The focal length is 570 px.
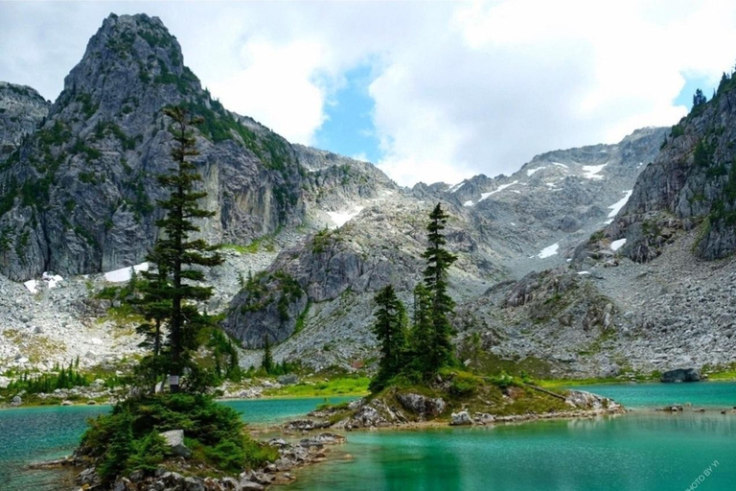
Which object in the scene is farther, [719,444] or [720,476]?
[719,444]

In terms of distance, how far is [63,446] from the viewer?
57.1m

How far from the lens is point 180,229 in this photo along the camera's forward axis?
137 ft

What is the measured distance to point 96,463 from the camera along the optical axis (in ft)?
122

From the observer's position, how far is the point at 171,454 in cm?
3288

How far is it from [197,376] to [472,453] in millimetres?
21763

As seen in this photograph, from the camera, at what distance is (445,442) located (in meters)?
50.4

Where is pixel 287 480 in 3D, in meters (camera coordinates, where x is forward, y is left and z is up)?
(35.75, 5.04, -14.83)

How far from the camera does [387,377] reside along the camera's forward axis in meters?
72.2

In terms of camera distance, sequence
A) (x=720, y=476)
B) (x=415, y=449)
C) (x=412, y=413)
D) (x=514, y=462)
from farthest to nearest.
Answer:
1. (x=412, y=413)
2. (x=415, y=449)
3. (x=514, y=462)
4. (x=720, y=476)

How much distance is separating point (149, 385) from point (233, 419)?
617cm

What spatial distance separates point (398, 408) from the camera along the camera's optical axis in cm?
6650

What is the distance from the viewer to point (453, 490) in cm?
3278

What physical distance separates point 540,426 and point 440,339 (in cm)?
1598

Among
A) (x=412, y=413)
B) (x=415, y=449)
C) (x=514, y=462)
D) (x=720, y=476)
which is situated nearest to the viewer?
(x=720, y=476)

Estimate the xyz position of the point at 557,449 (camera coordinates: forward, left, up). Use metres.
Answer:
(43.47, -14.50, -15.61)

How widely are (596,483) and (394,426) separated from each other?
3395 cm

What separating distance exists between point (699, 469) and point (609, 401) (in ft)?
127

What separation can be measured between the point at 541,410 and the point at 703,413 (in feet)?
55.9

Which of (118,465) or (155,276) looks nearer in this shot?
(118,465)

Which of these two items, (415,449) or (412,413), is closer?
(415,449)

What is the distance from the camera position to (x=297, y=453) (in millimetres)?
43531

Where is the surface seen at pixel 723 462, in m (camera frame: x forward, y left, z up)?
(35.75, -22.38, -13.68)
